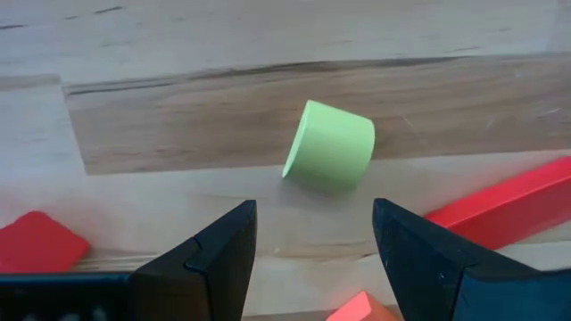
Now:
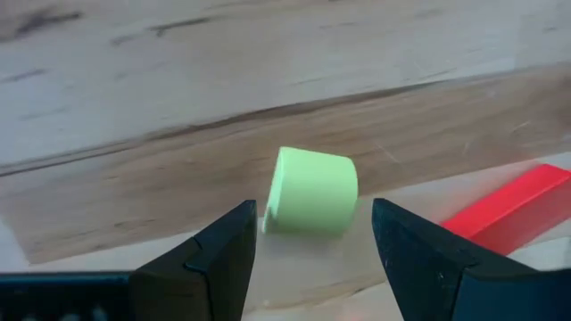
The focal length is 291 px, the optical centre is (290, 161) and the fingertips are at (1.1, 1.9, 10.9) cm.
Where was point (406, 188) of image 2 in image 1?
[421, 160]
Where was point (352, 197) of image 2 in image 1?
[366, 159]
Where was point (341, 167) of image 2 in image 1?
[361, 128]
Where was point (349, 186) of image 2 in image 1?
[365, 149]
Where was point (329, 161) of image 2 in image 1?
[350, 121]
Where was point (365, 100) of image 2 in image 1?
[391, 66]
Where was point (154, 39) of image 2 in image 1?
out of view
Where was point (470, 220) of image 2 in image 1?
[476, 203]
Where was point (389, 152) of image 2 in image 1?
[409, 120]
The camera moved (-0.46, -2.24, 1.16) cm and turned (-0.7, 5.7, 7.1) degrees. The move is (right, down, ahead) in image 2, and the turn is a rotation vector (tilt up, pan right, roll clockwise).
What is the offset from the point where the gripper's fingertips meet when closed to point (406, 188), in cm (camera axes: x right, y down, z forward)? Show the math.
Same point in image 1: (421, 160)
Lens distortion: small
Corrected for the turn = (421, 160) rotated by (0.7, -5.7, -7.1) degrees = (386, 143)
Shift in y = 143 - 188 = -45 px
Pixels from centre = 143 - 161 = -18 px
Depth = (focal length * move down - pixels from centre * move ahead) / shift = (291 * (-2.24) - (-18) * 1.16) / (-45) = (-651.84 - (-20.88)) / (-45) = -630.96 / (-45) = 14.0 cm
Right of the camera = (x - centre x) * depth / focal length = (406 - 290) * 14.0 / 291 = 5.6 cm
Down from the camera = (y - centre y) * depth / focal length = (188 - 161) * 14.0 / 291 = 1.3 cm
From the fingertips = (right, down, depth) - fingertips = (5.6, 1.3, 14.0) - (1.1, 1.9, 10.9) = (4.5, -0.6, 3.1) cm
Would closing now pinch that exact spot? no
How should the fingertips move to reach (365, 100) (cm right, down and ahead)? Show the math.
Same point in image 1: (391, 66)
Lens distortion: small
Corrected for the turn = (391, 66) rotated by (0.7, -5.7, -7.1) degrees = (348, 55)
Shift in y = 55 - 100 = -45 px
Pixels from centre = 55 - 161 = -106 px
Depth = (focal length * move down - pixels from centre * move ahead) / shift = (291 * (-2.24) - (-106) * 1.16) / (-45) = (-651.84 - (-122.96)) / (-45) = -528.88 / (-45) = 11.8 cm
Right of the camera = (x - centre x) * depth / focal length = (365 - 290) * 11.8 / 291 = 3.0 cm
Down from the camera = (y - centre y) * depth / focal length = (100 - 161) * 11.8 / 291 = -2.5 cm
From the fingertips = (right, down, depth) - fingertips = (3.0, -2.5, 11.8) - (1.1, 1.9, 10.9) = (1.9, -4.4, 0.9) cm
Would closing now pinch that exact spot? no
